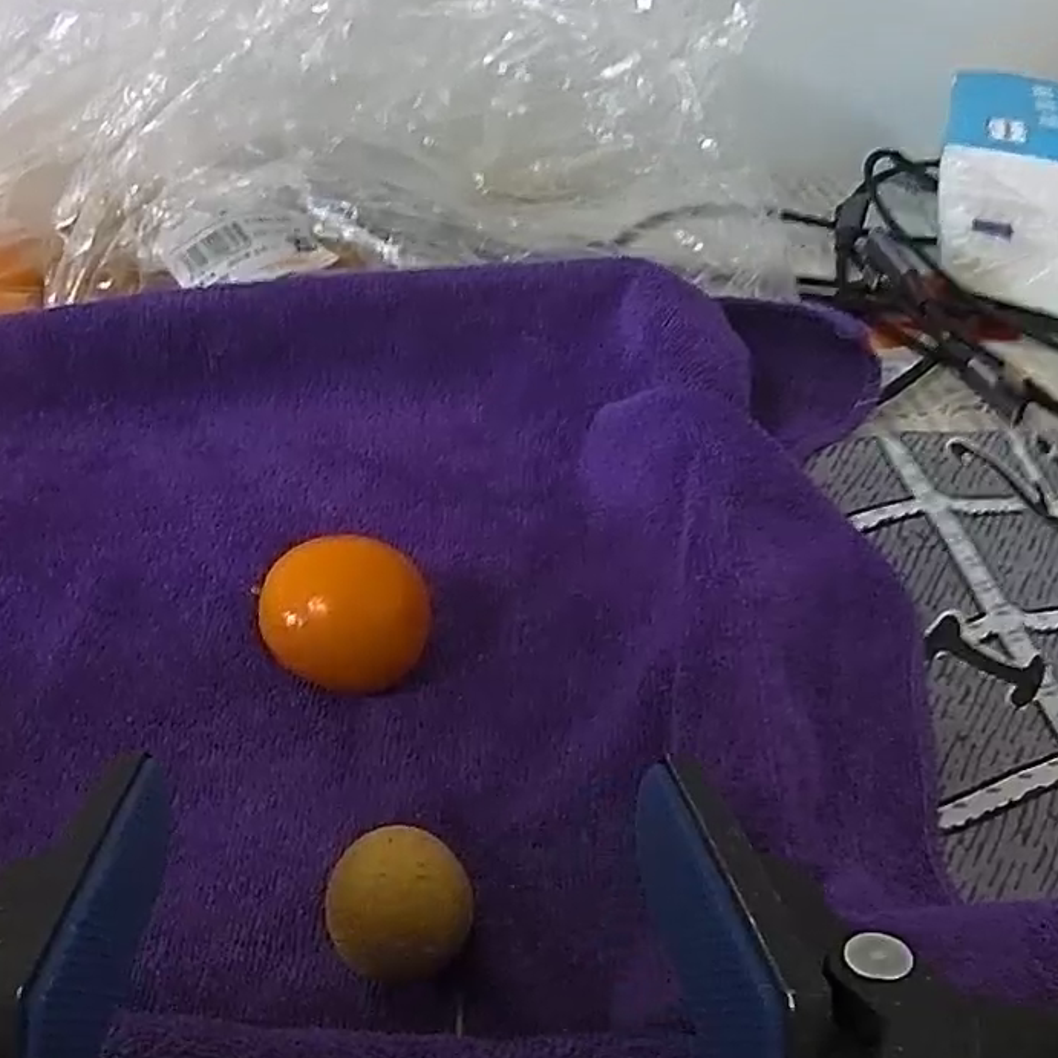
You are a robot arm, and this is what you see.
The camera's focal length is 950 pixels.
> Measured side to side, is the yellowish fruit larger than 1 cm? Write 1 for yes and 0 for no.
1
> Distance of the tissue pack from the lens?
Around 25.1 cm.
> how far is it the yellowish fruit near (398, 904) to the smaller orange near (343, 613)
Around 5.9 cm.
